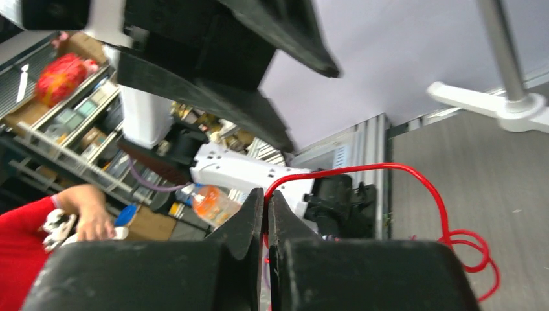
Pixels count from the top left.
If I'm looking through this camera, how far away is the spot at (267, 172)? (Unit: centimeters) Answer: 44.9 centimeters.
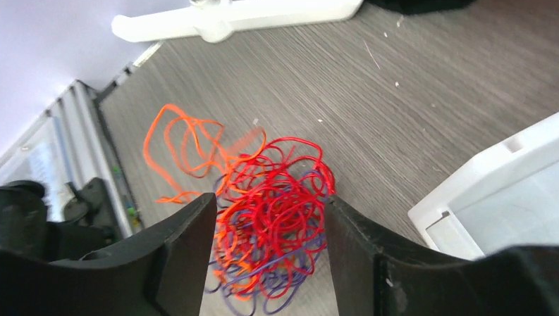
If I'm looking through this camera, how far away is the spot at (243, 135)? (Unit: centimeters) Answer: 31.7 centimeters.
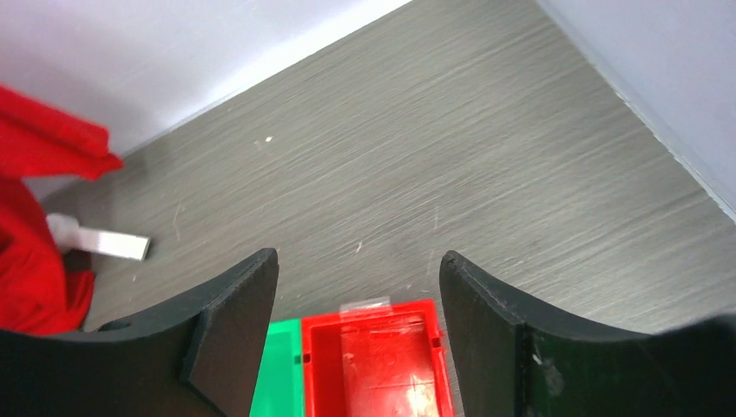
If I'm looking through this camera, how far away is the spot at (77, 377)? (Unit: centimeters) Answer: 4.9 centimeters.
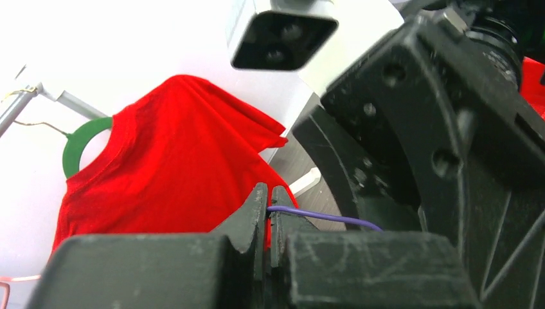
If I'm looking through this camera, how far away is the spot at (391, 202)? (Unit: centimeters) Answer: 12.8 centimeters.
